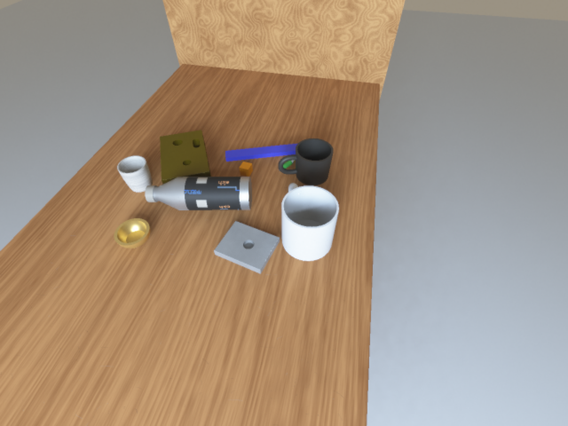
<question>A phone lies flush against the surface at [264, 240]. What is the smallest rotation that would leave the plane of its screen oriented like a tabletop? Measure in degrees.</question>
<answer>0 deg</answer>
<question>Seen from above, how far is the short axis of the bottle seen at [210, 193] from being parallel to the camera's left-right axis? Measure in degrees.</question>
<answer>90 deg</answer>
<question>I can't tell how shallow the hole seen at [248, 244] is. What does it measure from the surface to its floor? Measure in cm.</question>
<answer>0.8 cm</answer>
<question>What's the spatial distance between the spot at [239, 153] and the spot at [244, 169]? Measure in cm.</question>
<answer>6.1 cm</answer>
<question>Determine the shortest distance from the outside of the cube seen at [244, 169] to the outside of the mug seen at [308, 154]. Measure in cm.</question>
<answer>5.9 cm</answer>
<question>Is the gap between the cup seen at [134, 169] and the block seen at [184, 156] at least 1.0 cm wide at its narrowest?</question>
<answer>Yes</answer>
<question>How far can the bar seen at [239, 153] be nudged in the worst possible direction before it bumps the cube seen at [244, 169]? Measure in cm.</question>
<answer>2.9 cm</answer>
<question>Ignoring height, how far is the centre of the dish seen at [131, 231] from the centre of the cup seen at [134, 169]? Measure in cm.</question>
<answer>13.4 cm</answer>
